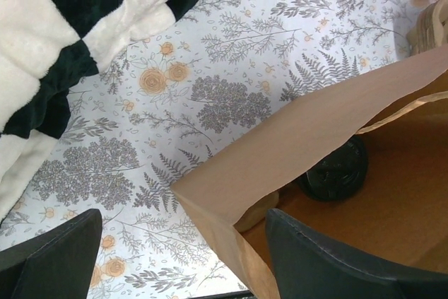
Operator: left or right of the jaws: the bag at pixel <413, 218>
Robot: right
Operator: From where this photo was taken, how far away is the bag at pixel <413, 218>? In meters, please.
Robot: 0.263
